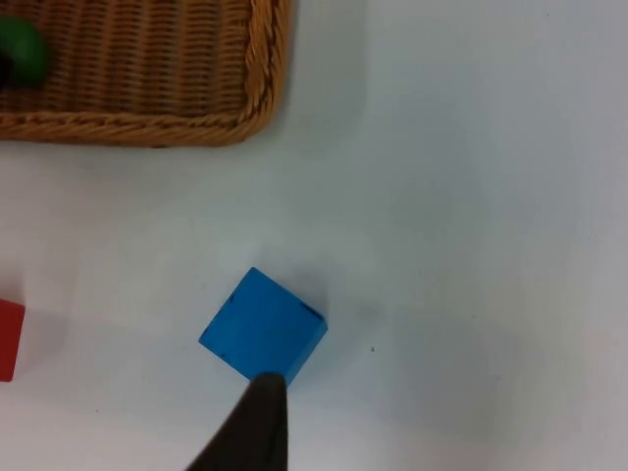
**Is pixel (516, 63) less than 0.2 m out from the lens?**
no

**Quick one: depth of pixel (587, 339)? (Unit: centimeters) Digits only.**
35.1

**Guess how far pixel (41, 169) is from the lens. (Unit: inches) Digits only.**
16.0

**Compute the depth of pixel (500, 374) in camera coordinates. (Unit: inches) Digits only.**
13.8

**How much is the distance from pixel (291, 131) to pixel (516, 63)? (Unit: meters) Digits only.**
0.157

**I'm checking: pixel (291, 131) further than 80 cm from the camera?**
no

